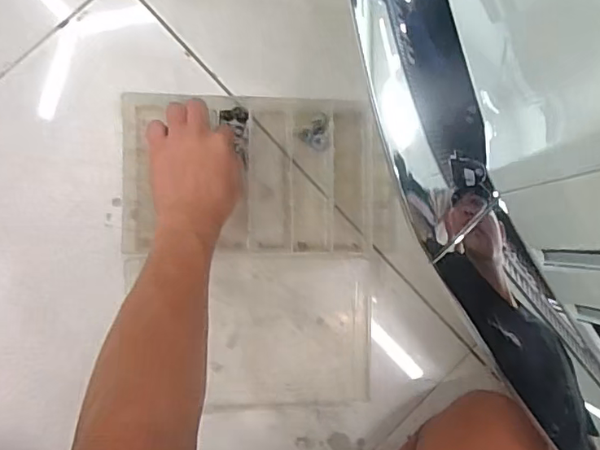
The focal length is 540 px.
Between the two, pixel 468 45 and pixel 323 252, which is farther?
pixel 323 252

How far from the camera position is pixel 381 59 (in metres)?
0.439

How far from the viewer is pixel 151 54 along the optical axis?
633 mm

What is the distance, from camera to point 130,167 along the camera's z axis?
61.1 centimetres

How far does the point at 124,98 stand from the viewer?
599mm

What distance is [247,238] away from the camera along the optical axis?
0.625 meters

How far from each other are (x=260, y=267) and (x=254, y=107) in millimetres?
183

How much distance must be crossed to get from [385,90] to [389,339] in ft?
1.040

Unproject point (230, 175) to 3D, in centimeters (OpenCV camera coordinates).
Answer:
(-6.7, -4.8, 54.6)

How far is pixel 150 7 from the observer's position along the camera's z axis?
63.8 cm

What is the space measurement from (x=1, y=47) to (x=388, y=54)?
0.464 m

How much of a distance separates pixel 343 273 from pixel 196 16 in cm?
33.9

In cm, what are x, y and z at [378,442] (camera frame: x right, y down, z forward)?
(9.4, 26.2, 63.5)

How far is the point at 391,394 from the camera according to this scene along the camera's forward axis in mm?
635

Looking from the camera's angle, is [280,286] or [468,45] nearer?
[468,45]

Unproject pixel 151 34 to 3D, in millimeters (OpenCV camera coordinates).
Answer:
(-163, -212, 636)

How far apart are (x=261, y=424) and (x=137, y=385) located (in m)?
0.329

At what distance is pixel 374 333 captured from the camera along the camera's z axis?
63.3 cm

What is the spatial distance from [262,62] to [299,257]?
0.778ft

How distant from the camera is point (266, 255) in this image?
24.78 inches
